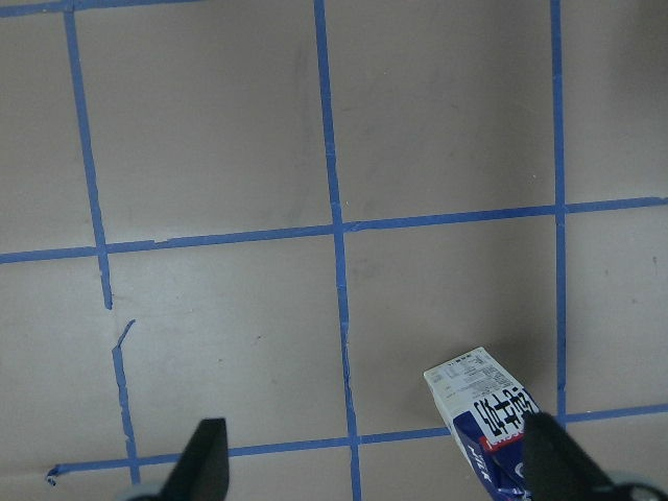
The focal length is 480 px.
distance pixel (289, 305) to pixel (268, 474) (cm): 19.8
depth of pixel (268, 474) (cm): 54.3
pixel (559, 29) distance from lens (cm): 48.8
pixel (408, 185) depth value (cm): 50.4
